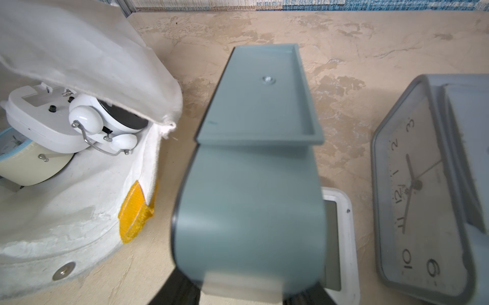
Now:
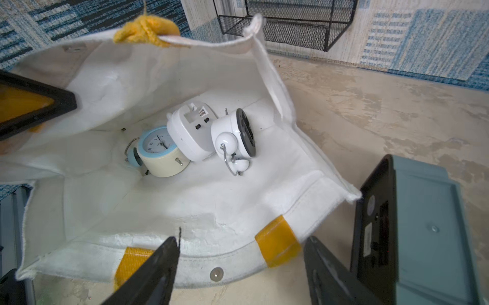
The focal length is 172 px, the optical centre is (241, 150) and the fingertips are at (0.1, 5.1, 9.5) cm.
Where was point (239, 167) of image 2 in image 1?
[121, 145]
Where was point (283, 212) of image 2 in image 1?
[139, 176]
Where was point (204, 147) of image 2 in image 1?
[69, 132]
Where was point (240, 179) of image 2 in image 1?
[128, 158]
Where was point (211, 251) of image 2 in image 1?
[71, 246]
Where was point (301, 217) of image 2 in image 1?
[147, 174]
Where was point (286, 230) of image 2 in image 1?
[138, 194]
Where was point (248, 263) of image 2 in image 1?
[108, 246]
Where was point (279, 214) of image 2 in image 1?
[135, 180]
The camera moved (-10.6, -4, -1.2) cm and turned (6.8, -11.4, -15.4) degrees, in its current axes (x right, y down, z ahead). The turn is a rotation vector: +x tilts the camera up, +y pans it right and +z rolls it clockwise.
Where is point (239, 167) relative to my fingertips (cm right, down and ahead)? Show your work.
Match in image 1: (121, 145)
Lens distortion: small
Corrected for the turn = (121, 145) rotated by (-6.8, 11.4, 15.4) degrees = (169, 141)
Disparity in x = 169 - 239 = -70 px
Pixels from centre = 169 - 241 = -72 px
Depth = (focal length · move right - pixels from centre · move ahead) / disparity = (172 · (-10.6) - (-72) · (-1.2)) / (-70) = (-1823.2 - 86.4) / (-70) = -1909.6 / (-70) = 27.3 cm
Right of the camera ≈ -0.3 cm
Down from the camera ≈ 2.5 cm
Offset = (right, down, depth) - fingertips = (-0.3, 2.5, 27.3) - (0.1, 5.1, 9.5) = (-0.4, -2.6, 17.8) cm
Would the fingertips close on that exact spot? no
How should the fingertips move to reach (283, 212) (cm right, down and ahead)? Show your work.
Match in image 1: (139, 176)
Lens distortion: small
Corrected for the turn = (139, 176) rotated by (-6.8, 11.4, 15.4) degrees = (174, 172)
Disparity in x = 174 - 283 = -109 px
Pixels from centre = 174 - 241 = -67 px
Depth = (focal length · move right - pixels from centre · move ahead) / disparity = (172 · (-10.6) - (-67) · (-1.2)) / (-109) = (-1823.2 - 80.4) / (-109) = -1903.6 / (-109) = 17.5 cm
Right of the camera ≈ 4.3 cm
Down from the camera ≈ 5.8 cm
Offset = (right, down, depth) - fingertips = (4.3, 5.8, 17.5) - (0.1, 5.1, 9.5) = (4.2, 0.7, 8.0) cm
Would the fingertips close on that exact spot? no
